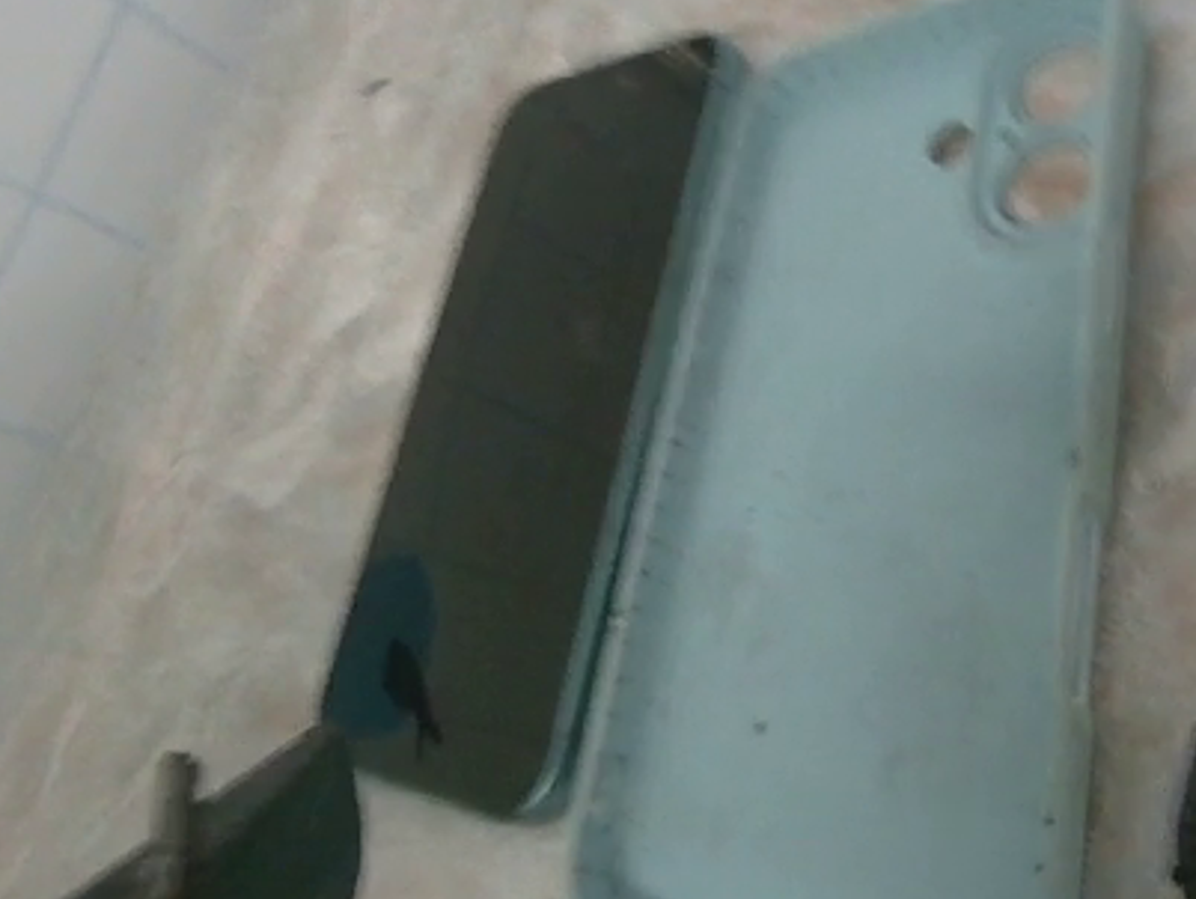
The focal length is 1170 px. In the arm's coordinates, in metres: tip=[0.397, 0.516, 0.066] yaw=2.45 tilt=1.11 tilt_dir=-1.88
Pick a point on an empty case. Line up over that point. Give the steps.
Empty case: pixel (873, 543)
Spot straight below the gripper: (1068, 860)
Offset right in the image ≈ -0.024 m
Offset up in the image ≈ 0.044 m
Image right, in the arm's axes = (cos(yaw), sin(yaw)) = (cos(2.45), sin(2.45)) = (-0.770, 0.638)
Image up, in the arm's axes = (-sin(yaw), cos(yaw)) = (-0.638, -0.770)
Move = offset right × image right + offset up × image up = -0.024 × (-0.770, 0.638) + 0.044 × (-0.638, -0.770) = (-0.010, -0.049) m
Target = tip + move = (0.397, 0.516) + (-0.010, -0.049) = (0.387, 0.467) m
Length of the move = √((-0.010)² + (-0.049)²) = 0.050 m
Lined up to begin with (within 0.02 m)? 0.050 ≥ 0.02, so no
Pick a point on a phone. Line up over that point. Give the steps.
Phone: pixel (516, 453)
Spot straight below the gripper: (1068, 860)
Offset right in the image ≈ -0.090 m
Offset up in the image ≈ 0.075 m
Image right, in the arm's axes = (cos(yaw), sin(yaw)) = (cos(2.45), sin(2.45)) = (-0.770, 0.638)
Image up, in the arm's axes = (-sin(yaw), cos(yaw)) = (-0.638, -0.770)
Move = offset right × image right + offset up × image up = -0.090 × (-0.770, 0.638) + 0.075 × (-0.638, -0.770) = (0.021, -0.115) m
Target = tip + move = (0.397, 0.516) + (0.021, -0.115) = (0.418, 0.401) m
Length of the move = √(0.021² + (-0.115)²) = 0.117 m
Lined up to begin with (within 0.02 m)? 0.117 ≥ 0.02, so no
